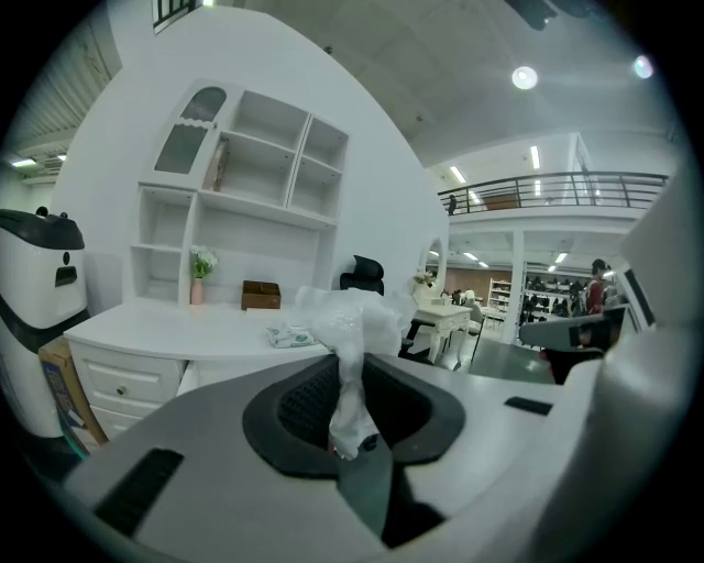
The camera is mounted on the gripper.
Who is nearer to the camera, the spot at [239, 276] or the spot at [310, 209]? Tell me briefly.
The spot at [239, 276].
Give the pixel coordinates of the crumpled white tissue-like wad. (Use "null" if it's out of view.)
[351, 319]
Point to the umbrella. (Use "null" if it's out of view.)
null
